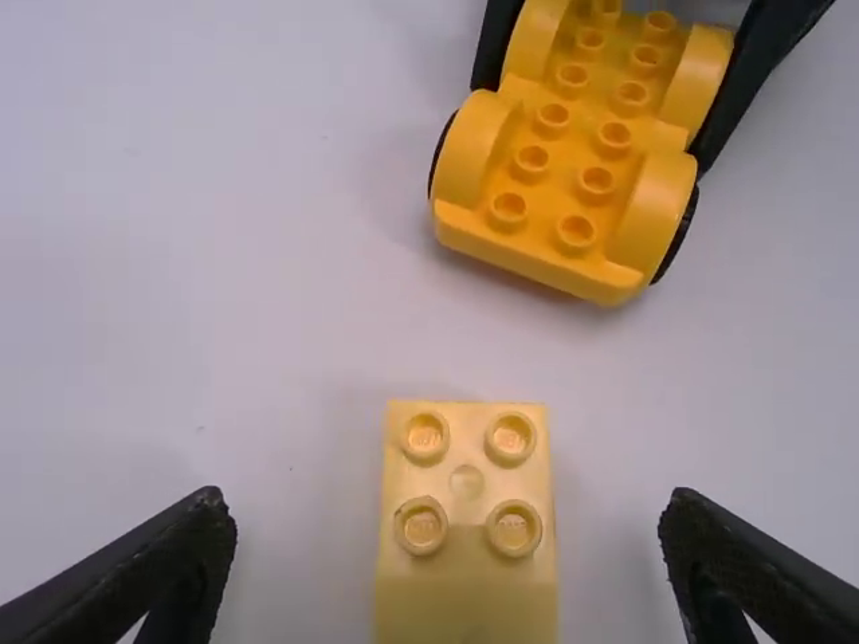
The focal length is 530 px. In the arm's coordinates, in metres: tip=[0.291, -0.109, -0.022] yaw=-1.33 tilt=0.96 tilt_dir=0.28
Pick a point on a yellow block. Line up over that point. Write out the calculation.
Yellow block: pixel (466, 573)
Going straight down, the gripper lands at: (443, 517)
Gap right in the picture ≈ 0.004 m
Gap up in the picture ≈ -0.009 m
Picture right, in the arm's axes = (cos(yaw), sin(yaw)) = (cos(-1.33), sin(-1.33)) = (0.238, -0.971)
Picture up, in the arm's axes = (-sin(yaw), cos(yaw)) = (0.971, 0.238)
Move = gap right · picture right + gap up · picture up = 0.004 · (0.238, -0.971) + (-0.009) · (0.971, 0.238) = (-0.008, -0.006) m
New position = tip + move = (0.291, -0.109) + (-0.008, -0.006) = (0.283, -0.115) m
Length of the move = √((-0.008)² + (-0.006)²) = 0.010 m
Lined up before the move (within 0.02 m)? 0.010 < 0.02, so yes
